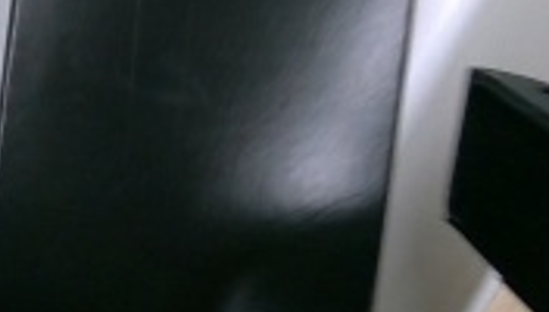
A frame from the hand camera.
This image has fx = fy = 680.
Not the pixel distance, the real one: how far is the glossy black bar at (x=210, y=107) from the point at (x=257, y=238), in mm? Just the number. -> 18
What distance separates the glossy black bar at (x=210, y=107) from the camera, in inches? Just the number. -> 3.5
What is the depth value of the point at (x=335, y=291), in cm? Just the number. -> 9.3
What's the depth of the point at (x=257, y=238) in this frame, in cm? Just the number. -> 9.1
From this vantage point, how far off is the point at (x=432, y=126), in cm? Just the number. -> 14.3
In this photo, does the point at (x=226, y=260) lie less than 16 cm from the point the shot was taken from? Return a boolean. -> True
